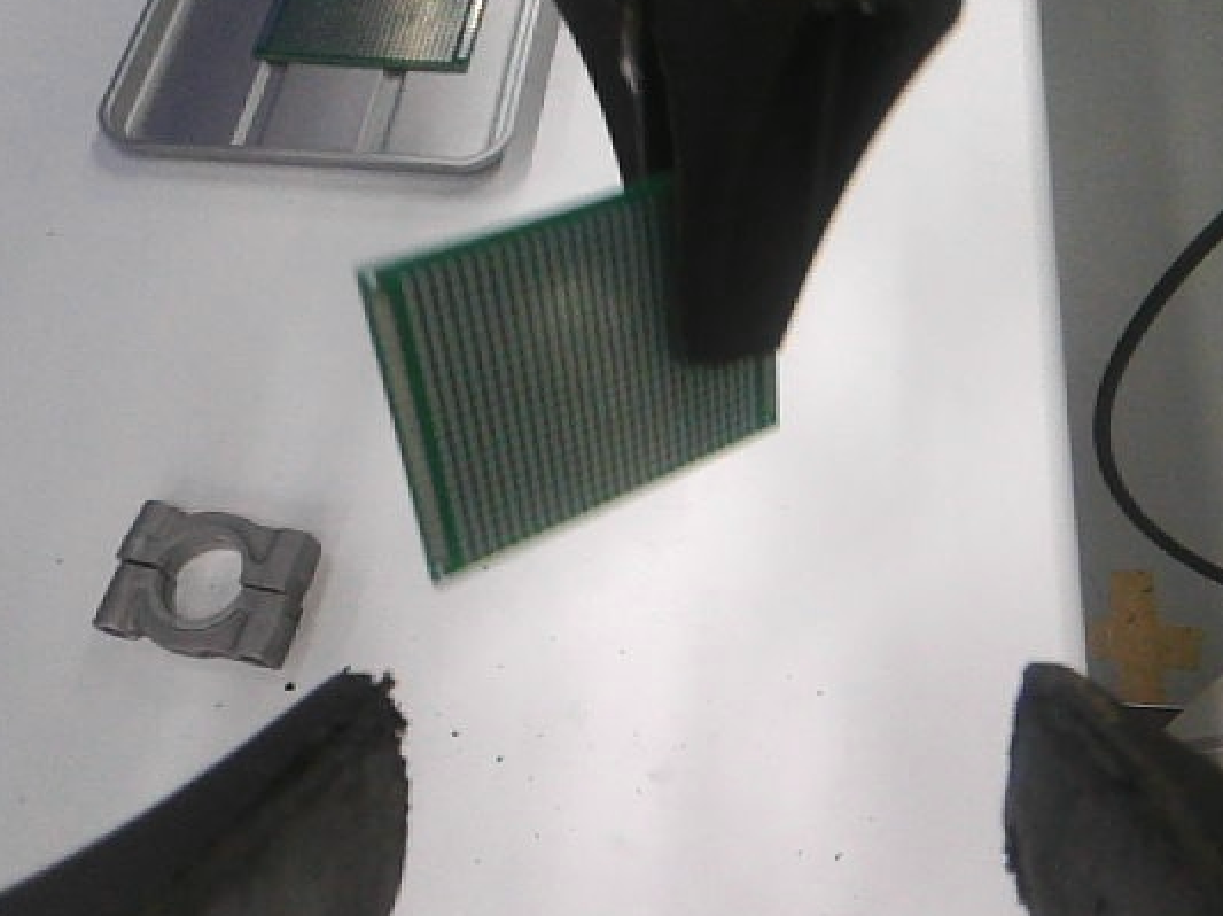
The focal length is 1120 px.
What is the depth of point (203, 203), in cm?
39.0
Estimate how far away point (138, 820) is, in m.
0.083
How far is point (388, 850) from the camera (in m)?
0.107
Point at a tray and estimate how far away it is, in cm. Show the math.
Position in the image: (301, 141)
Edge pixels: (115, 78), (544, 78)
Span in pixels = 544 - 115 = 429 px
Physical span ≈ 15.2 cm
Depth = focal length * physical span / span in pixels = 1120 * 15.2 / 429 = 39.7 cm
